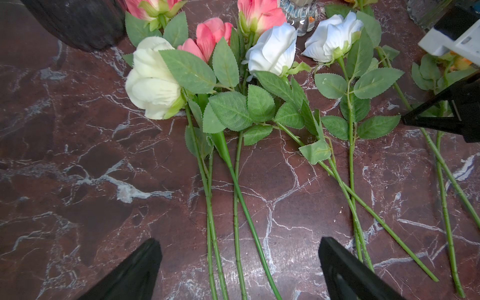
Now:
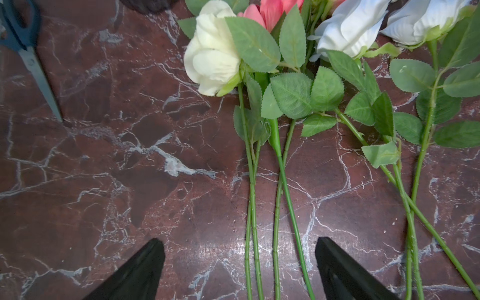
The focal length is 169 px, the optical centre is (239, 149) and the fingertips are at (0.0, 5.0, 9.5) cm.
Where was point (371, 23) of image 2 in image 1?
[285, 48]
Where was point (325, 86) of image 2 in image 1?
[258, 100]
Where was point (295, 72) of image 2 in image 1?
[230, 91]
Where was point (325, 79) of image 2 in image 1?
[256, 95]
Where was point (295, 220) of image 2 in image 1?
[253, 226]
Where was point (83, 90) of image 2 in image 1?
[21, 128]
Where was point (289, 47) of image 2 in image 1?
[223, 71]
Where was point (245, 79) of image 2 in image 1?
[188, 101]
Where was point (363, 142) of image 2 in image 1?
[301, 143]
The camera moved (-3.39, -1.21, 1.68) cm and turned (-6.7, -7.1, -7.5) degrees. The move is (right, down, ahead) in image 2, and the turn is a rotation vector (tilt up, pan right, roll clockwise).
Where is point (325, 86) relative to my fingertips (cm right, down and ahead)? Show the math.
Match in image 1: (258, 100)
Lens distortion: small
Corrected for the turn = (258, 100) rotated by (6.7, 7.1, 7.5) degrees = (289, 81)
Parallax in x = 289 - 325 = -36 px
Pixels from centre = 289 - 239 = 50 px
Depth = (focal length * move right - pixels from centre * move ahead) / parallax = (169 * (-3.39) - 50 * 1.68) / (-36) = (-572.91 - 84) / (-36) = -656.91 / (-36) = 18.2 cm
Right of the camera: about 9.3 cm
Down from the camera: about -6.4 cm
From the fingertips = (right, down, depth) - fingertips = (9.3, -6.4, 18.2) - (0.0, 5.0, 9.5) = (9.3, -11.4, 8.7) cm
Between the fingers? no
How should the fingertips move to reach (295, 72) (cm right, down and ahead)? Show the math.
Match in image 1: (230, 91)
Lens distortion: small
Corrected for the turn = (230, 91) rotated by (6.7, 7.1, 7.5) degrees = (260, 68)
Parallax in x = 260 - 295 = -35 px
Pixels from centre = 260 - 239 = 21 px
Depth = (focal length * move right - pixels from centre * move ahead) / parallax = (169 * (-3.39) - 21 * 1.68) / (-35) = (-572.91 - 35.28) / (-35) = -608.19 / (-35) = 17.4 cm
Right of the camera: about 5.7 cm
Down from the camera: about -7.5 cm
From the fingertips = (right, down, depth) - fingertips = (5.7, -7.5, 17.4) - (0.0, 5.0, 9.5) = (5.7, -12.5, 7.9) cm
Between the fingers? no
